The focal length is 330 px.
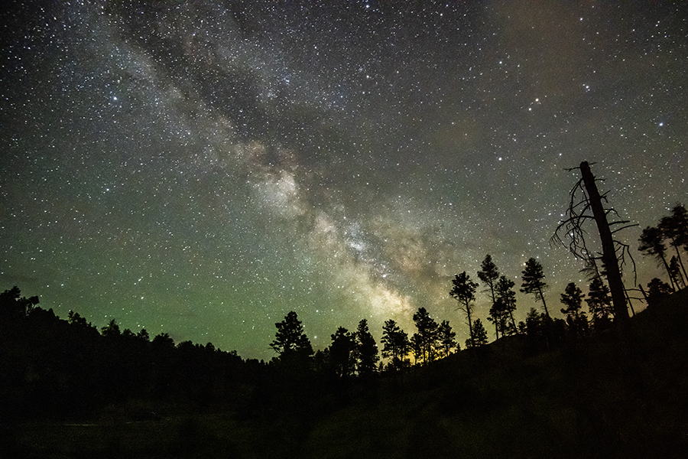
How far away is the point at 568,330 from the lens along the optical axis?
32.9m

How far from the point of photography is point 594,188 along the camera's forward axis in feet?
26.8

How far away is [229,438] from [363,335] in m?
45.9

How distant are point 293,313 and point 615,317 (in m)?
62.4

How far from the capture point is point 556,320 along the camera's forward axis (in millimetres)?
36750

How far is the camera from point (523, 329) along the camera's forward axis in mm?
56312

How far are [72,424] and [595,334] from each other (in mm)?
60254

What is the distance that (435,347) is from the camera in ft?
234

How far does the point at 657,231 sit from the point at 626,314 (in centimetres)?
6742

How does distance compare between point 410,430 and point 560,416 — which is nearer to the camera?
point 560,416

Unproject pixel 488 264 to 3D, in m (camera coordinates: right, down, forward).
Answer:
(20.08, 4.85, 45.44)

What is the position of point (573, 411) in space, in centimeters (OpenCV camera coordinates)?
(880, 699, 1249)

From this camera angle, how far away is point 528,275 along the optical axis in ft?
175

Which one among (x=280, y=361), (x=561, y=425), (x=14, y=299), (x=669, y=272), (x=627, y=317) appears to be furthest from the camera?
(x=14, y=299)

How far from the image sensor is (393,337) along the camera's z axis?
72.1 meters

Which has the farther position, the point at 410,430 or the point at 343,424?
the point at 343,424

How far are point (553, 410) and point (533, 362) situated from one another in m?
21.9

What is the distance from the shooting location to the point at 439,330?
234 ft

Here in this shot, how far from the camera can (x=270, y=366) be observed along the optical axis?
181ft

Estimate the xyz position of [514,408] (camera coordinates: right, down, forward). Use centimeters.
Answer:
(944, 995, 1809)

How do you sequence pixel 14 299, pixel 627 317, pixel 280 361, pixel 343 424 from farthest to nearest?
pixel 14 299, pixel 343 424, pixel 280 361, pixel 627 317

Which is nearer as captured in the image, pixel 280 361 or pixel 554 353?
pixel 280 361

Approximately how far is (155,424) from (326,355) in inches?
1070
